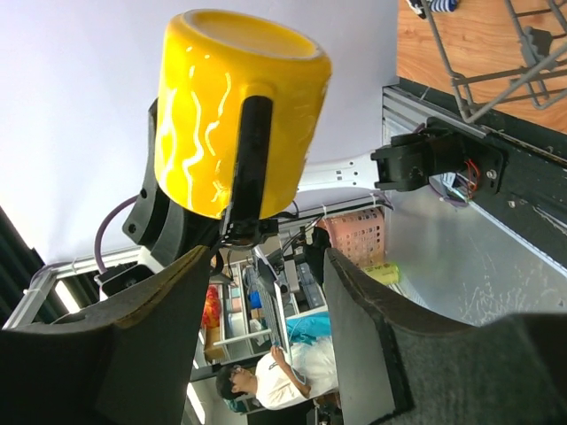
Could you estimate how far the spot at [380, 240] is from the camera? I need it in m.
0.991m.
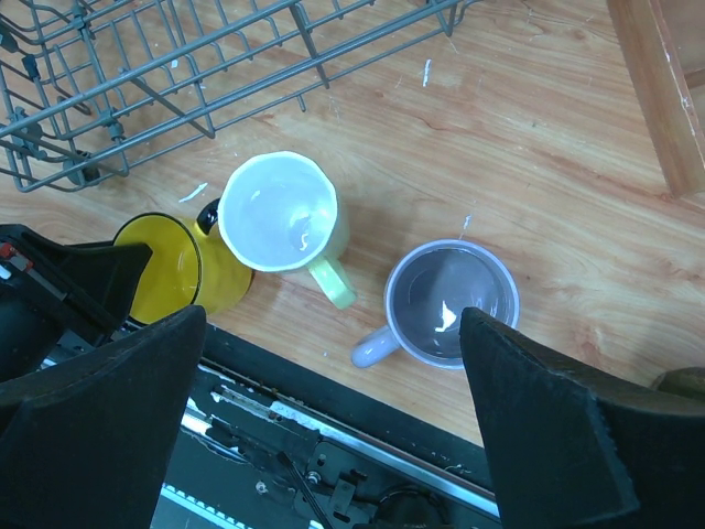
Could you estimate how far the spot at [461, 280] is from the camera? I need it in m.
0.367m.
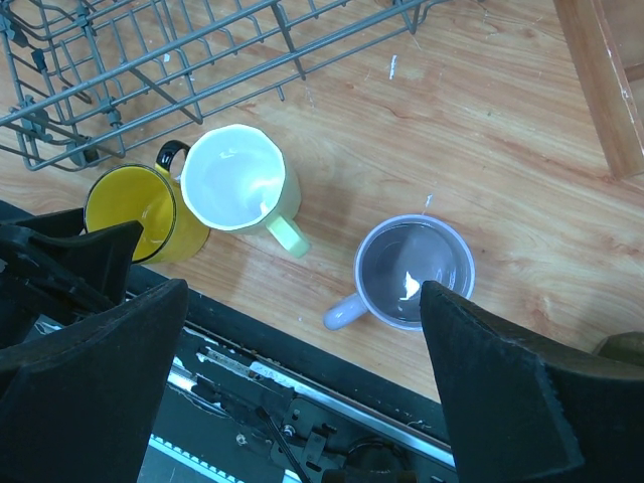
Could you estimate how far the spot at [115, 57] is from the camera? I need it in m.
0.439m.
